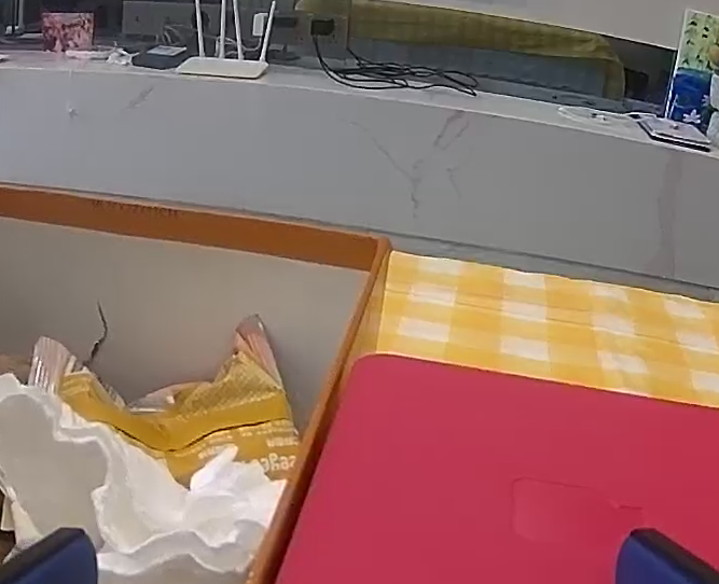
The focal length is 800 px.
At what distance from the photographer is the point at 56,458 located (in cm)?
20.8

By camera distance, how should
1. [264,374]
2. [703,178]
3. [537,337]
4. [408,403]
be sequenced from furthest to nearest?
[703,178], [537,337], [264,374], [408,403]

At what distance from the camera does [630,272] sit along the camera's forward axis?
65.69 inches

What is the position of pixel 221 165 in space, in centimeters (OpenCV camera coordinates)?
(-29.9, -27.7, 172.4)

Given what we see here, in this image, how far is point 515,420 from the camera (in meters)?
0.191

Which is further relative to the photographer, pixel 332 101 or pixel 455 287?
pixel 332 101

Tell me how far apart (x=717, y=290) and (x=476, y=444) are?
5.378ft

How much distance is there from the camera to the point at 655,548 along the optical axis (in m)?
0.118

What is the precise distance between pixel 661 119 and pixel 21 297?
1.668 meters

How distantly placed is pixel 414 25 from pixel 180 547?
174.9cm

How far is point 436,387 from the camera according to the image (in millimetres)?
202

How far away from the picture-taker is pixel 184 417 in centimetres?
29.8

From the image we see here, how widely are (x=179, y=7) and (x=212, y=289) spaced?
1.683m

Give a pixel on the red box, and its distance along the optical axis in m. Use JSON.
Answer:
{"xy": [523, 524], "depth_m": 0.156}

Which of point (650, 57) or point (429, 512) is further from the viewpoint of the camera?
point (650, 57)

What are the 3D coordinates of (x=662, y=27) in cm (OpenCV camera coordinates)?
(68.6, -61.2, 168.2)

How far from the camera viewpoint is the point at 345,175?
1.692m

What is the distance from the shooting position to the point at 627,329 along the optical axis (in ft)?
1.663
